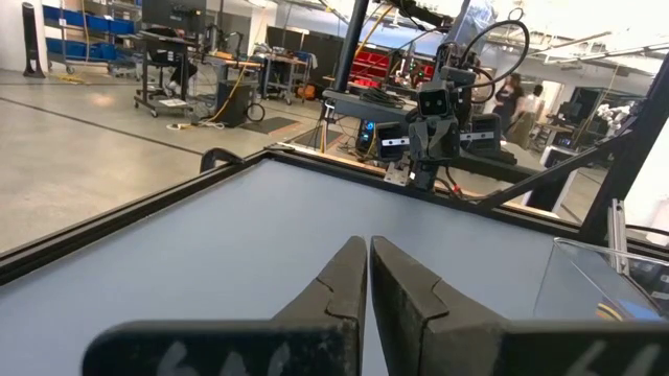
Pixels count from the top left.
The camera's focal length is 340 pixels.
Point (114, 250) and point (474, 266): how much farther off is the second one?
(1) 282 mm (2) 132 mm
(2)
Length of the straight line joining point (134, 258) and point (446, 103)?
(1) 473 mm (2) 807 mm (3) 1377 mm
(1)
What is the distance between the camera and point (85, 333)?
(1) 271 mm (2) 138 mm
(1)
What's the distance from my viewpoint to point (169, 166)?
(1) 1915 mm (2) 2979 mm
(2)
Does point (446, 103) lie beyond 900 mm of the camera?
(1) No (2) Yes
(1)
closest to cam between point (134, 258) and point (414, 140)?
(1) point (414, 140) (2) point (134, 258)
(2)
In the actual world, point (114, 250) is how far from point (85, 333)?
(1) 125 mm (2) 261 mm (3) 546 mm
(1)
how far between point (474, 266) and point (169, 166)
(1) 6575 mm (2) 3010 mm (3) 14362 mm (4) 31371 mm
(2)
